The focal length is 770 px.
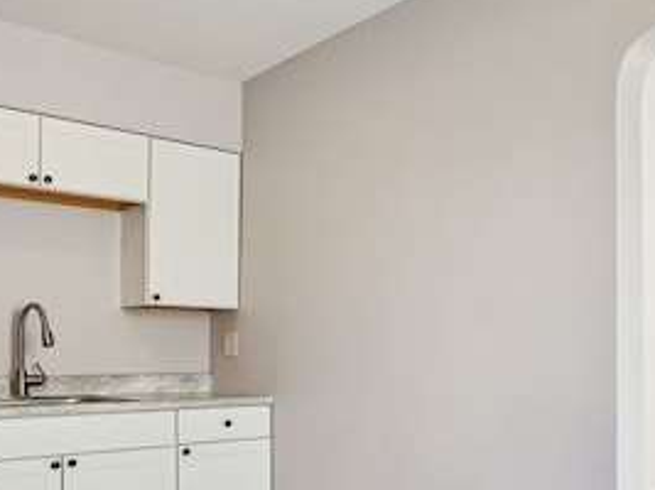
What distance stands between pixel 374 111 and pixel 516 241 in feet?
3.10

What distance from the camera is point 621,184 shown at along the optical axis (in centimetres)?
217

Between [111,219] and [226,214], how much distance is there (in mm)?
527

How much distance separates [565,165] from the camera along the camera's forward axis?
231cm

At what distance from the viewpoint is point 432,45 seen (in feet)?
9.43

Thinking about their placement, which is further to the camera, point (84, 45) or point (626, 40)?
point (84, 45)

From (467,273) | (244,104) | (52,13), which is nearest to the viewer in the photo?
(467,273)

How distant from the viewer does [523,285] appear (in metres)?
2.39

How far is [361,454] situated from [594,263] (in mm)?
1306

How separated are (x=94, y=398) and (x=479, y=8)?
2.40 m

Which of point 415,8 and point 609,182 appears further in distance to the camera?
point 415,8

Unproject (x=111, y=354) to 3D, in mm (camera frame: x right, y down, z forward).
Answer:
(-993, 532, 3795)

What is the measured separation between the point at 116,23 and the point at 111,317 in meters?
1.30

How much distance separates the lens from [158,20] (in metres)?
3.37

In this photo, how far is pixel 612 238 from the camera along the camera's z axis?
214cm

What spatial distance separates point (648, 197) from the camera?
5651 mm

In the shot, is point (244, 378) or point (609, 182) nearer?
point (609, 182)

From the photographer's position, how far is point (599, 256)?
2.17 meters

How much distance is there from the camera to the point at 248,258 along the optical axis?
3830mm

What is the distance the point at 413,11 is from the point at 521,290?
120 centimetres

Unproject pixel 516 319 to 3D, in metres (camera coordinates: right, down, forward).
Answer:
(0.61, 0.24, 2.40)

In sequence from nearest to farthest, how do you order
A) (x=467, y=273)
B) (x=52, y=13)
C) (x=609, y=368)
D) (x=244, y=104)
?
(x=609, y=368) → (x=467, y=273) → (x=52, y=13) → (x=244, y=104)

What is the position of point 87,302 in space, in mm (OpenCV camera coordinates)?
(-1080, 287, 3763)
